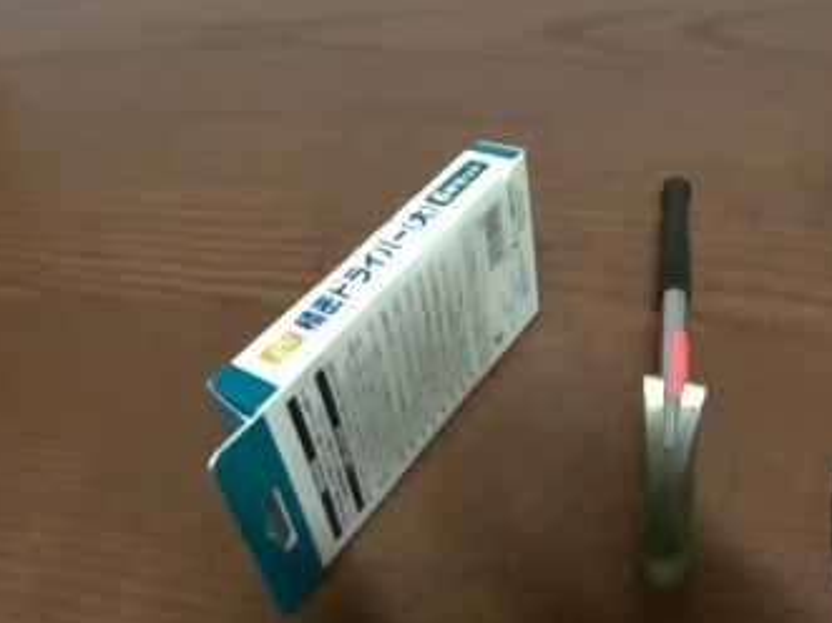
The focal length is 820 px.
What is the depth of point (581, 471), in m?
0.272
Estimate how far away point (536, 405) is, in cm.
29.5
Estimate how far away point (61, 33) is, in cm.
59.3
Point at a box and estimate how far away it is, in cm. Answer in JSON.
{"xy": [340, 390], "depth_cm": 23.0}
